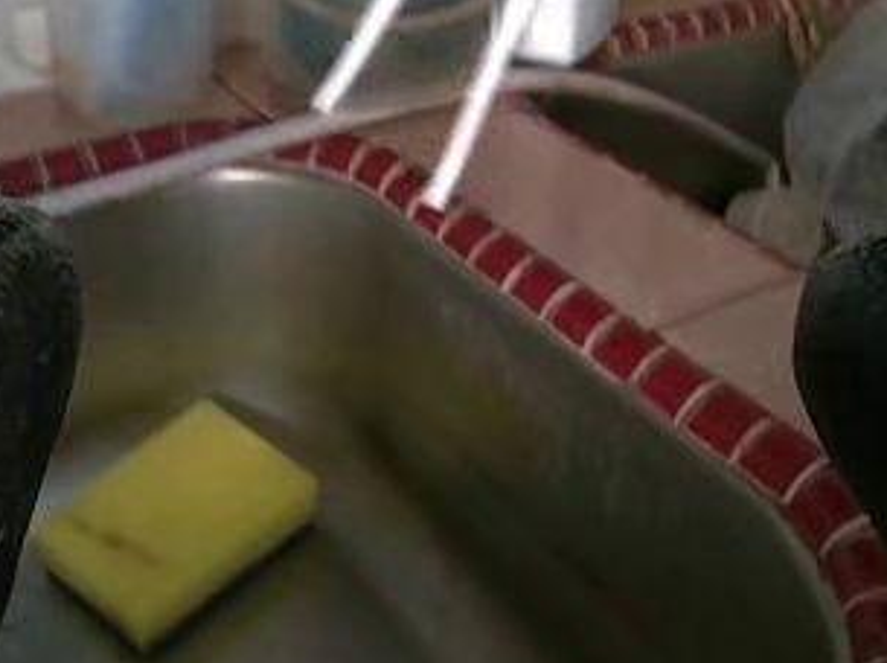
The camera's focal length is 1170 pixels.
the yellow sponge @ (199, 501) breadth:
2.6 inches
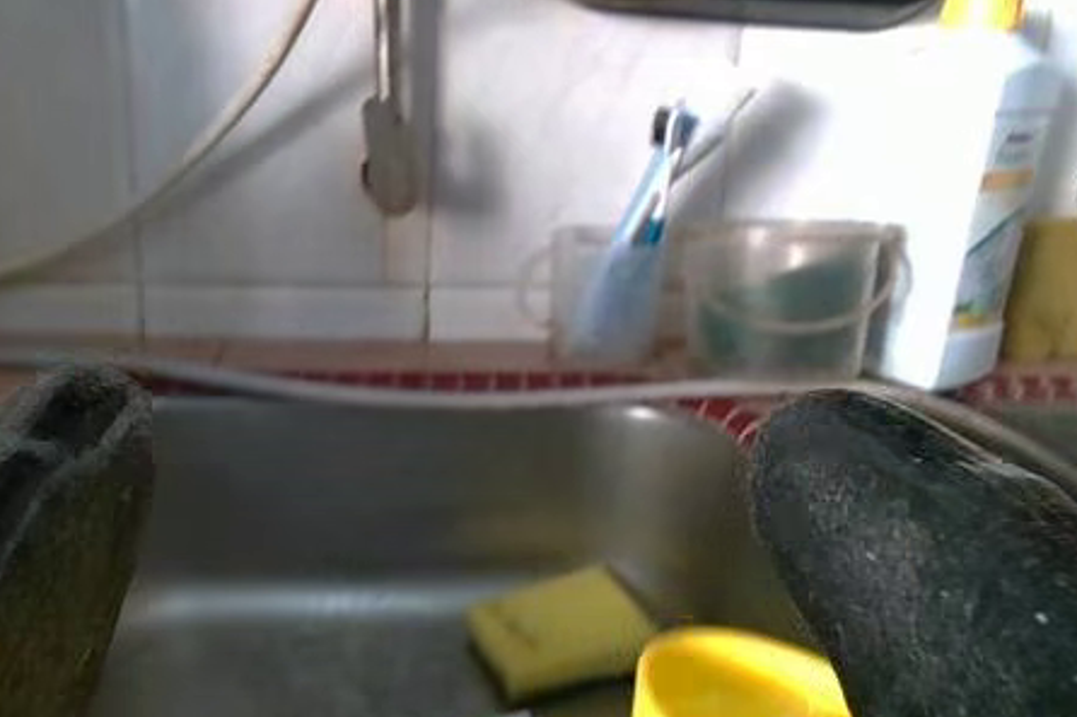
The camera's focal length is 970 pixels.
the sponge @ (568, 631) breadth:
2.5 inches
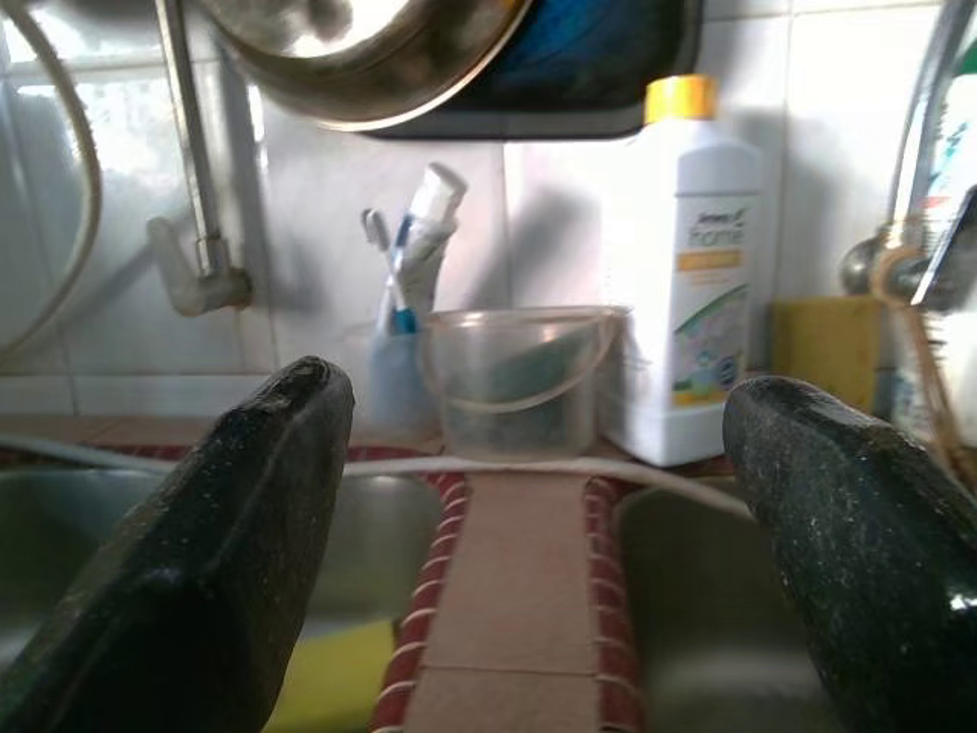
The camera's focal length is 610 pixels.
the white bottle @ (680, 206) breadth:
3.5 inches
